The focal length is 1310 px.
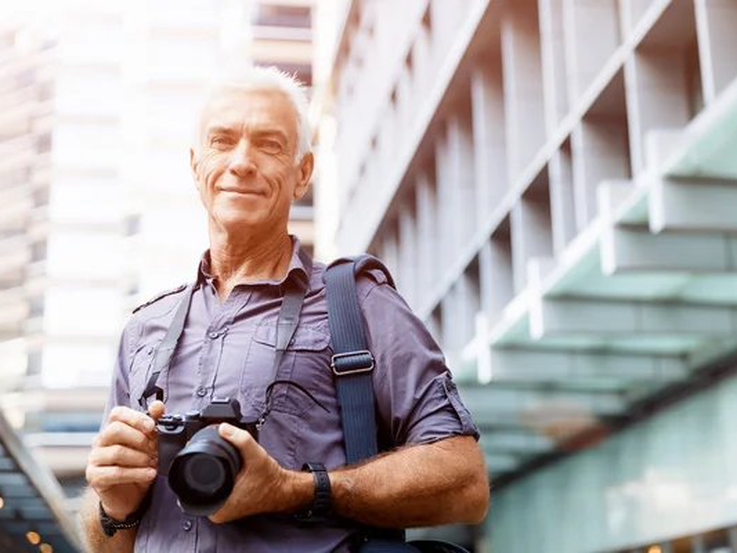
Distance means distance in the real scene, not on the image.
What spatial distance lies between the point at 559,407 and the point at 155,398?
1303cm

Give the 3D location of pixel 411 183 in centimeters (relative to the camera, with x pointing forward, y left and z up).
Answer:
(2045, -67, 146)

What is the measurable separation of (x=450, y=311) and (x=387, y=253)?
21.1ft

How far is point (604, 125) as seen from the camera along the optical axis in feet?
36.4

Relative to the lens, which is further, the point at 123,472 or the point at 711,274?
the point at 711,274

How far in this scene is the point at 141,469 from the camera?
246cm

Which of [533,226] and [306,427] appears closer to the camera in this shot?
[306,427]

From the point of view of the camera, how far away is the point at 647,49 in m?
9.91

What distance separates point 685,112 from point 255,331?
7.79 m

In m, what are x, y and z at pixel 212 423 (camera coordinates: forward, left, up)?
(2.34, 0.28, -0.26)

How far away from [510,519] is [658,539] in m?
5.50

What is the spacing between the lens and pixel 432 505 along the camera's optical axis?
251 cm

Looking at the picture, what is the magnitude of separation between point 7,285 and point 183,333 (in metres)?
24.0

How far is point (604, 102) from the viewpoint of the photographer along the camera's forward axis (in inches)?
428

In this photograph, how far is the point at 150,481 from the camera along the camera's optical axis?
8.19 feet

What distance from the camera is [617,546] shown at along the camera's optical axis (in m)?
14.5

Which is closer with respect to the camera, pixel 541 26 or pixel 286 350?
pixel 286 350

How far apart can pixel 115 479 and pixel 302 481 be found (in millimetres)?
352

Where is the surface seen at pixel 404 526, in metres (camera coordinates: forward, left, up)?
(2.55, -0.07, -0.49)

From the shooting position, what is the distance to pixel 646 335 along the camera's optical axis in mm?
11705

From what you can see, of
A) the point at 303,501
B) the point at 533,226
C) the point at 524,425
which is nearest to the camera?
the point at 303,501

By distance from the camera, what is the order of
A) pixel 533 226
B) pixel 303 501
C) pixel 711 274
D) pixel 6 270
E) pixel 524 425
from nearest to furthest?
pixel 303 501
pixel 711 274
pixel 533 226
pixel 524 425
pixel 6 270

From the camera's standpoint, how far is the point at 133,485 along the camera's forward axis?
2.57m
